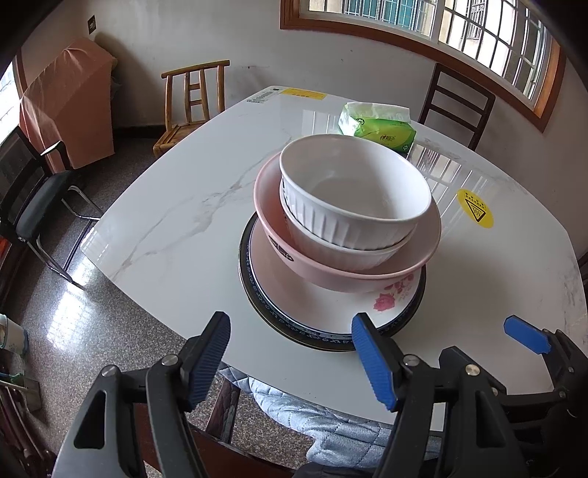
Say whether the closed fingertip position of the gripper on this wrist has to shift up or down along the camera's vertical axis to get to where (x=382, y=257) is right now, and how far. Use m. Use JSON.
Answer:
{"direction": "up", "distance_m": 0.033}

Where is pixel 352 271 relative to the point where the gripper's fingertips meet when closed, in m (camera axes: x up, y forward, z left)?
(0.023, 0.019, -0.043)

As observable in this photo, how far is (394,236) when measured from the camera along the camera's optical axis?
0.13 m

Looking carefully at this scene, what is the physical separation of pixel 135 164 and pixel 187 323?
1733 millimetres

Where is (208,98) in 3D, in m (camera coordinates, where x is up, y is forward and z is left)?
(0.922, 1.037, 0.484)

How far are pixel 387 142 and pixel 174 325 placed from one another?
0.44 metres

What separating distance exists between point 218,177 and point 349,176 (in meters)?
0.21

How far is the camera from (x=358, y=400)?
0.556 feet

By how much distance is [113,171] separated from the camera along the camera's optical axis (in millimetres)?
1293

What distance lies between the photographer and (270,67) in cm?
91.5

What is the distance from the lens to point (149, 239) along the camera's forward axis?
10.17 inches

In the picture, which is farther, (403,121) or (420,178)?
(403,121)

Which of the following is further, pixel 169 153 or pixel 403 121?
pixel 169 153

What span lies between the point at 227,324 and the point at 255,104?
0.57 metres

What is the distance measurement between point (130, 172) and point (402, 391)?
1.83m

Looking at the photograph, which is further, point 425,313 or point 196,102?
point 196,102

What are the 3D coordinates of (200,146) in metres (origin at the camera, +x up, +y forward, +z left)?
(0.205, 0.373, 0.172)

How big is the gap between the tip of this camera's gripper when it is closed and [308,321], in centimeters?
4.6

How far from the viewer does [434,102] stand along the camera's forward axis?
75.4 cm

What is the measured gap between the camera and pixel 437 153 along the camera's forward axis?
16.11 inches

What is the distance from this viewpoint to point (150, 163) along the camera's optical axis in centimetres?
132.1

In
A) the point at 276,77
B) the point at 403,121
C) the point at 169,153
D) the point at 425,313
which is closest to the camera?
the point at 425,313

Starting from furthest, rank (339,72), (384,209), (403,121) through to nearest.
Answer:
(339,72) → (403,121) → (384,209)

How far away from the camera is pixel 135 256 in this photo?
24.4cm

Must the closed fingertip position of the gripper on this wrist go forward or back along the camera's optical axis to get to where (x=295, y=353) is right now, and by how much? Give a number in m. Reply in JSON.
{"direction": "forward", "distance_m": 0.064}

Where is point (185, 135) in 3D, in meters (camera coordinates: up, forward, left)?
(0.635, 0.993, 0.560)

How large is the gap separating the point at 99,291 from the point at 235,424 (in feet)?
2.99
